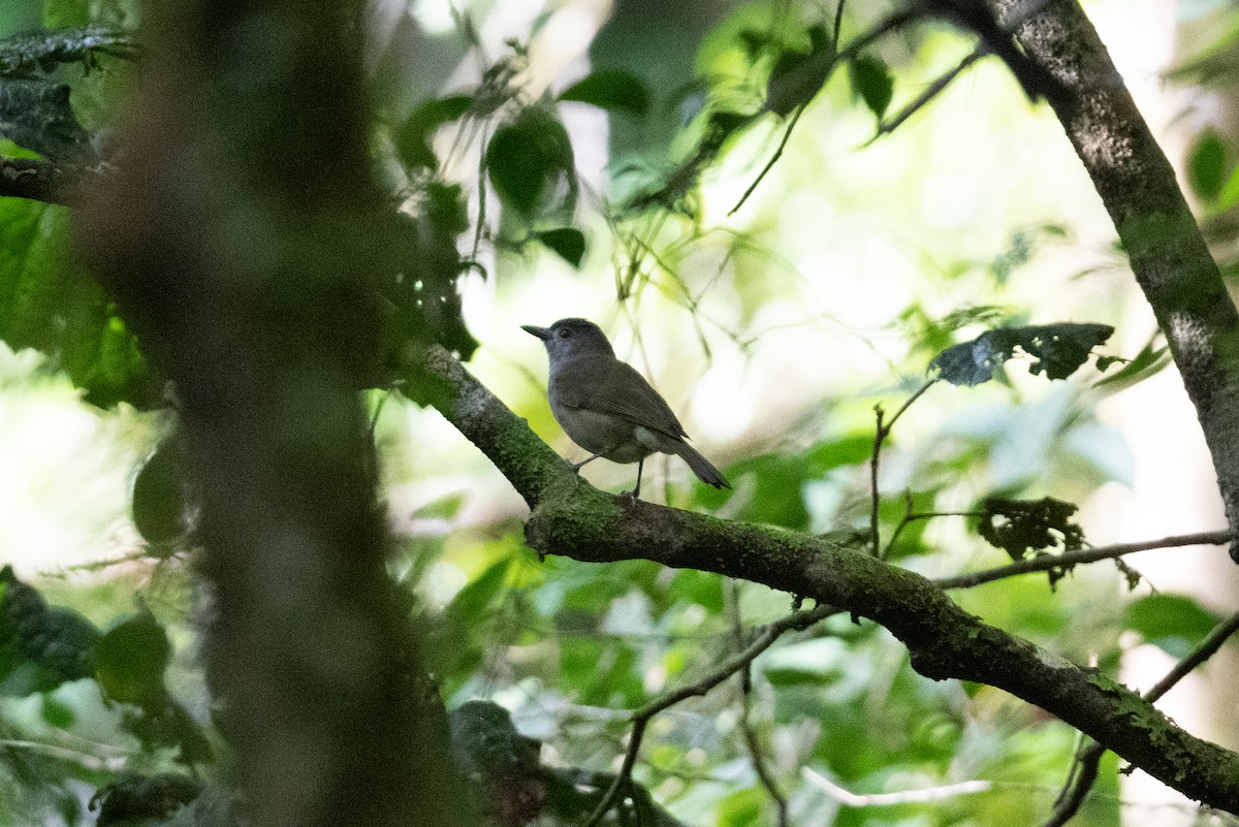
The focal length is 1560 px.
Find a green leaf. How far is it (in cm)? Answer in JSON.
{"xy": [1027, 341], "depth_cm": 103.7}
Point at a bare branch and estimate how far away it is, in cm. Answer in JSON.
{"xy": [894, 796], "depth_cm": 126.1}
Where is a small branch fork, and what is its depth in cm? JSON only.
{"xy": [876, 457], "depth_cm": 106.9}
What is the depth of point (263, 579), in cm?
52.8
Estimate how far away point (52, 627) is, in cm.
107.3
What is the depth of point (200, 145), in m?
0.533
